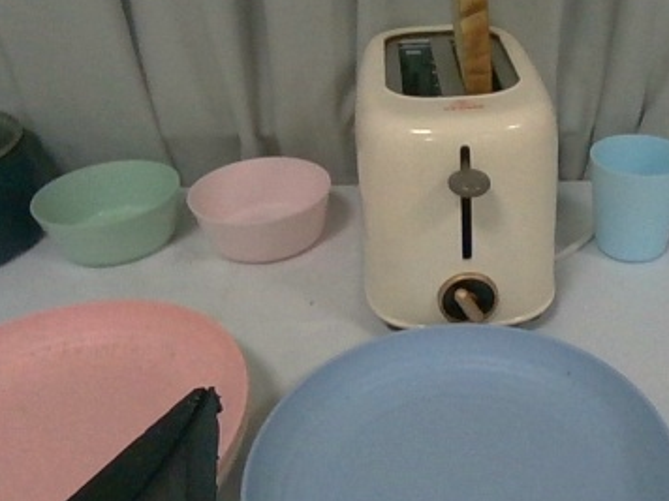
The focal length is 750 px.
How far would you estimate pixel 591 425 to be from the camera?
16.86 inches

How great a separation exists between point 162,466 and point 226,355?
0.397 m

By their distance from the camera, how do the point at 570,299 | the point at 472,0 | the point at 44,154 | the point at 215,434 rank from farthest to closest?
the point at 44,154, the point at 570,299, the point at 472,0, the point at 215,434

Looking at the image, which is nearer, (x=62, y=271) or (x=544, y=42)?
(x=544, y=42)

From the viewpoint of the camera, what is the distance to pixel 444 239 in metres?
0.468

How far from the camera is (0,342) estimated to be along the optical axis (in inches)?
20.65

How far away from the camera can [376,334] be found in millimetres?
536

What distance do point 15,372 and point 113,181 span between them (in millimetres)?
232

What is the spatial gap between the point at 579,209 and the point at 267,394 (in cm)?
33.2

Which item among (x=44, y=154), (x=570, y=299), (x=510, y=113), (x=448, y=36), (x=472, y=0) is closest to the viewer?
(x=510, y=113)

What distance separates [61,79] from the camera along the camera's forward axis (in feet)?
2.232

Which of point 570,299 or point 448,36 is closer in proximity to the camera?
point 570,299

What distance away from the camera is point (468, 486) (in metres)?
0.404

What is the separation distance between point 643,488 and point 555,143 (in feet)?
0.695

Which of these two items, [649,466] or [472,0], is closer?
[649,466]

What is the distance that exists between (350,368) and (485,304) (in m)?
0.098

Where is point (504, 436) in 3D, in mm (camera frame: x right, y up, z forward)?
(100, -109, 432)

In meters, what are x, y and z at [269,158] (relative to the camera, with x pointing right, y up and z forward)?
(-0.056, 0.083, 0.680)

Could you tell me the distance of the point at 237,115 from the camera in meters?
0.672

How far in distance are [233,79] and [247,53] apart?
0.082ft

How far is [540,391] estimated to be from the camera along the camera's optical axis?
1.499ft

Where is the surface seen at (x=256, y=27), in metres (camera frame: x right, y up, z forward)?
(-0.065, 0.190, 0.641)

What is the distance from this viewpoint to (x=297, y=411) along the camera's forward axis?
44.2 centimetres
